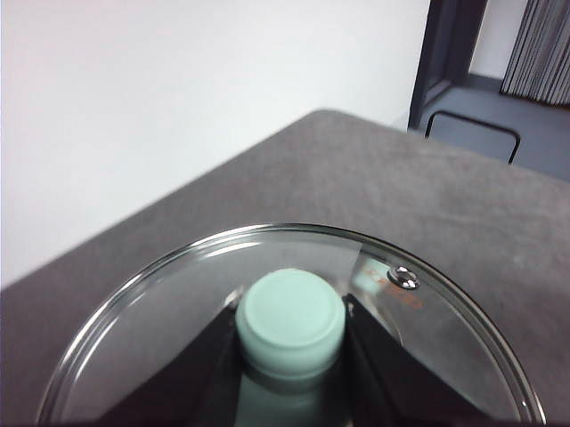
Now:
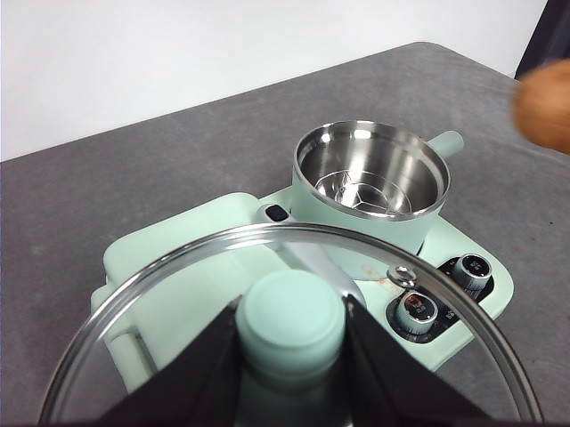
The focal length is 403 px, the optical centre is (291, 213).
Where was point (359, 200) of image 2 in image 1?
hidden
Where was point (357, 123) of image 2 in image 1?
hidden
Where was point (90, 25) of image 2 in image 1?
out of view
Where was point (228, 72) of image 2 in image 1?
[113, 197]
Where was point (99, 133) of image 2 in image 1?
out of view
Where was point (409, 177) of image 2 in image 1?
hidden
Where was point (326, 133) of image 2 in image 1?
hidden
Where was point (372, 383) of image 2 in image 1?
on the gripper
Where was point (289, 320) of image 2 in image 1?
moved
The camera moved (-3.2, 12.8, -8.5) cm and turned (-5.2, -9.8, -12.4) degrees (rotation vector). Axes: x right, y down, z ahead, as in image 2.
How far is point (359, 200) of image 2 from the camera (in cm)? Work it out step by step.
In image 1: hidden, so can't triangulate
Depth by eye ≈ 44.7 cm
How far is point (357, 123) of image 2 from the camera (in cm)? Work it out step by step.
In image 1: hidden, so can't triangulate
Depth by eye ≈ 45.6 cm
